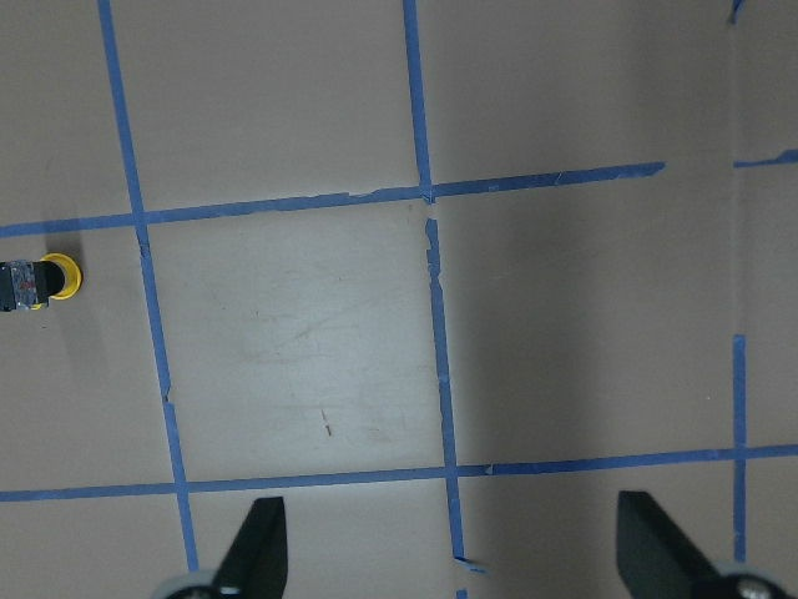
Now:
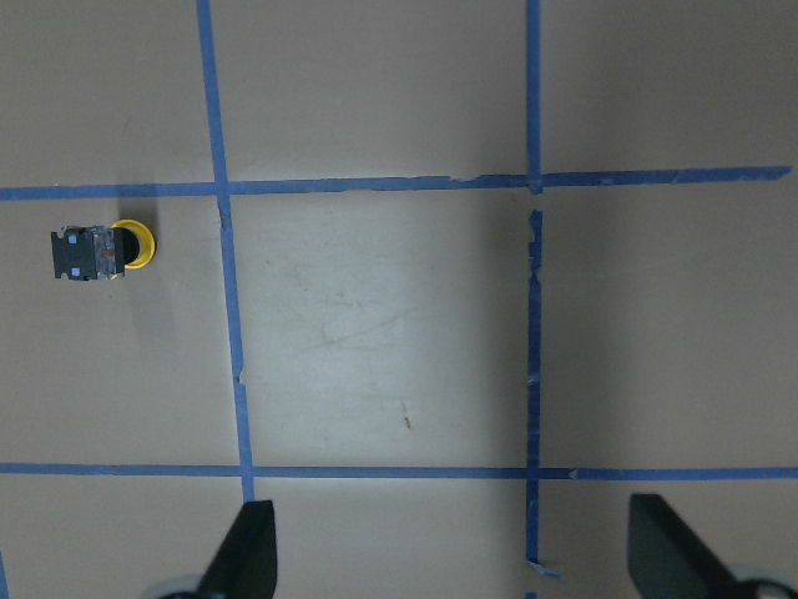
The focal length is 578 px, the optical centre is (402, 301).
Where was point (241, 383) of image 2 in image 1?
[169, 402]
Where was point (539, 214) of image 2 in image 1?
[433, 222]
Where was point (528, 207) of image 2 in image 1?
[422, 217]
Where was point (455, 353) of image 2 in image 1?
[368, 360]
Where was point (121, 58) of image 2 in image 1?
[40, 105]
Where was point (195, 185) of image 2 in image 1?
[114, 217]
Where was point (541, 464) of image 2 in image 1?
[458, 462]
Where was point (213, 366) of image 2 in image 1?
[142, 386]
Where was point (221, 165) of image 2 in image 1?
[137, 197]
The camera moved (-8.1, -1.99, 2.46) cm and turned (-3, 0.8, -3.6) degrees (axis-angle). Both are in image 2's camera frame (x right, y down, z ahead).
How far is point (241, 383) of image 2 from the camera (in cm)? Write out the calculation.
Match in image 1: (169, 402)
Lens distortion: small
Without the rotation = (169, 402) rotated by (3, -0.8, 3.6) degrees = (156, 357)
Shift in x = 156 − 241 = -85 px
Pixels from centre = 156 − 402 = -246 px
Depth = (focal length × move right − pixels from centre × move ahead) / shift = (578 × (-8.1) − (-246) × 2.46) / (-85) = (-4681.8 − (-605.16)) / (-85) = -4076.64 / (-85) = 48.0 cm
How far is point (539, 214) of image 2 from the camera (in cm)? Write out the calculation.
Match in image 1: (433, 222)
Lens distortion: small
Without the rotation = (433, 222) rotated by (3, -0.8, 3.6) degrees = (431, 193)
Shift in x = 431 − 539 = -108 px
Pixels from centre = 431 − 402 = 29 px
Depth = (focal length × move right − pixels from centre × move ahead) / shift = (578 × (-8.1) − 29 × 2.46) / (-108) = (-4681.8 − 71.34) / (-108) = -4753.14 / (-108) = 44.0 cm
